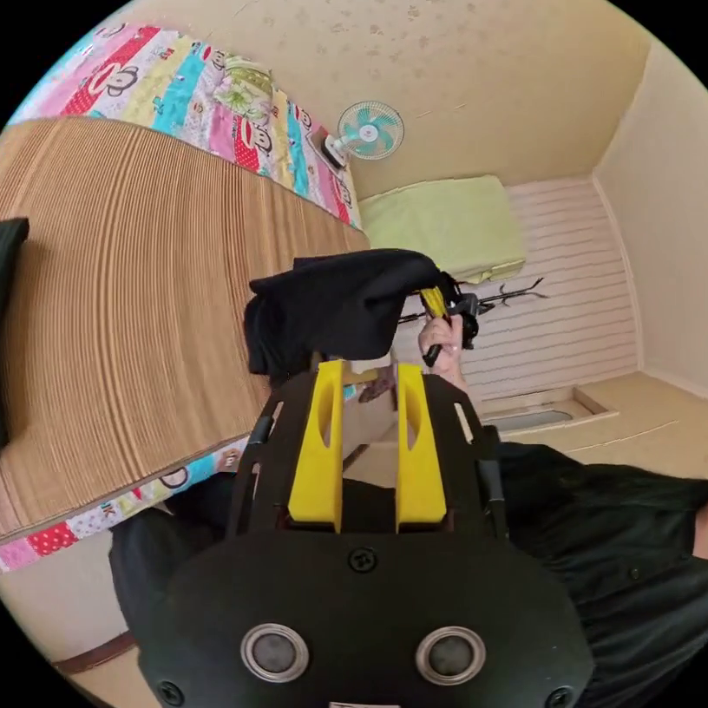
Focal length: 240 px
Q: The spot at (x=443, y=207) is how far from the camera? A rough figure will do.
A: 77in.
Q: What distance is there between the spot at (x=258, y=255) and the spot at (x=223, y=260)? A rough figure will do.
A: 5in.
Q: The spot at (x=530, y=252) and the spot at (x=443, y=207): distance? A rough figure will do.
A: 41in.
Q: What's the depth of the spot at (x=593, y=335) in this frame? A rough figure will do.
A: 71in.
